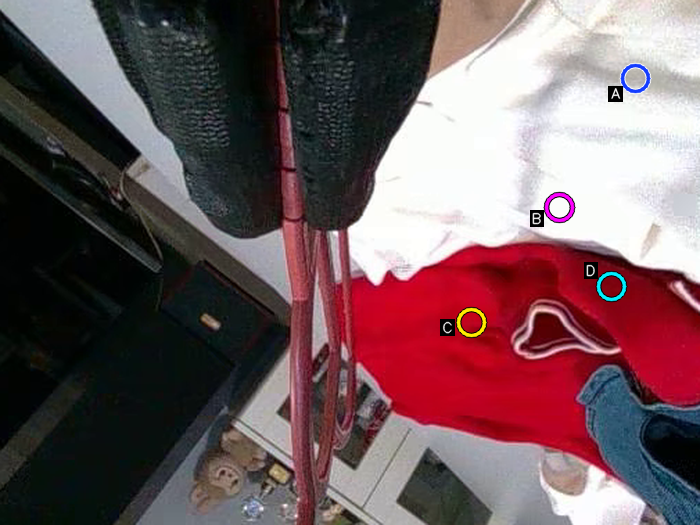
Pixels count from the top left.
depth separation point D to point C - 20.6 centimeters.
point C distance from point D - 21.1 centimeters.
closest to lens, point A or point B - Point A.
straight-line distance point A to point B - 7.3 centimeters.
